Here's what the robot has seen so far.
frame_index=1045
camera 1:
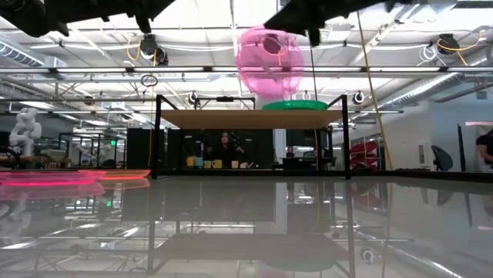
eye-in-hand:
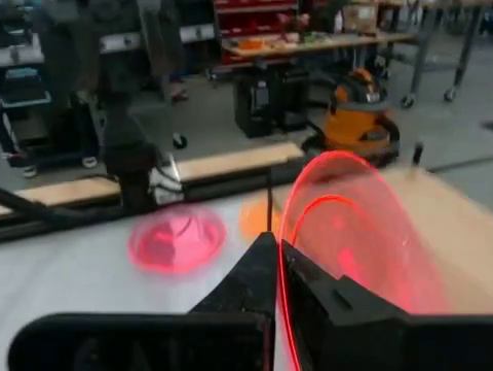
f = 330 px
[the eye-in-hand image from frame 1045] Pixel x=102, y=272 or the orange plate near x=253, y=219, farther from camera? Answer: orange plate near x=253, y=219
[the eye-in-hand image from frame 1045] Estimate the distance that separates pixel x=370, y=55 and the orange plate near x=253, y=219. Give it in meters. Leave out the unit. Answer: 3.46
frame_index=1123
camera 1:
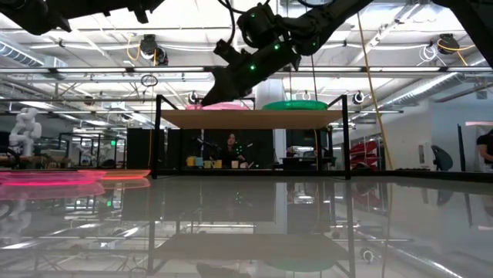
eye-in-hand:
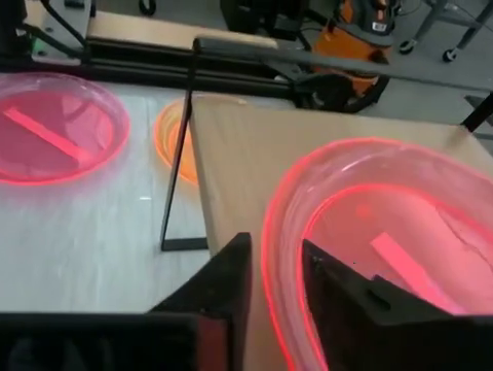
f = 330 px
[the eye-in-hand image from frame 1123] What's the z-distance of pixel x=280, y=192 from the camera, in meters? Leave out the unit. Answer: 0.14
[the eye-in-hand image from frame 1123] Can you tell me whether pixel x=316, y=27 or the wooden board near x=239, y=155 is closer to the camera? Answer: wooden board near x=239, y=155
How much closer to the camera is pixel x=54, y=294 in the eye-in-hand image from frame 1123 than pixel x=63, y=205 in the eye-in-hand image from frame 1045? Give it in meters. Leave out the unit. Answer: 0.37
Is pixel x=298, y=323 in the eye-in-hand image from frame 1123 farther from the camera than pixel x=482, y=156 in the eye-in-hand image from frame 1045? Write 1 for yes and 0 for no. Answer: 0
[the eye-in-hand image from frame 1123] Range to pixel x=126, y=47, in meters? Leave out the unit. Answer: 0.41
